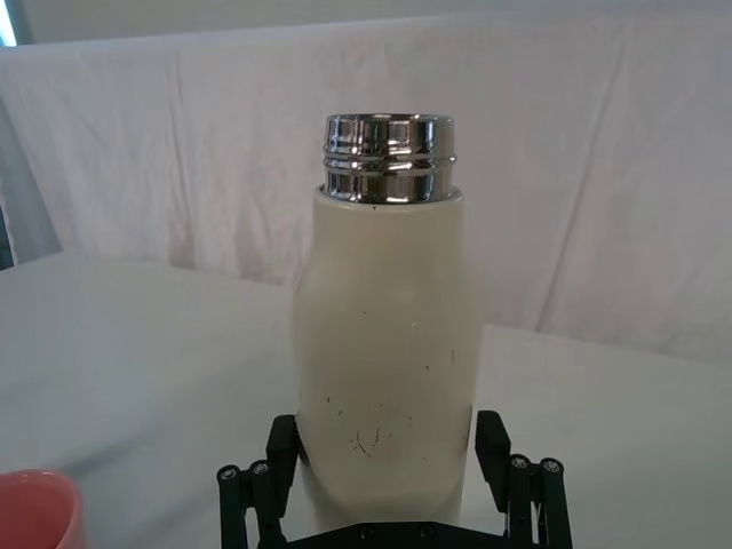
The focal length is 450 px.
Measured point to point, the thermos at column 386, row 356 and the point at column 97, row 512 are 25 centimeters apart.
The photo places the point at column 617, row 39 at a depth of 40 centimeters.
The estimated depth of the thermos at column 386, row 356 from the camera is 14 centimeters.
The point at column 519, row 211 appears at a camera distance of 49 centimeters.
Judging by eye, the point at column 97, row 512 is 27 centimeters from the camera.
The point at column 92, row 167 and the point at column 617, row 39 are 76 centimeters apart.
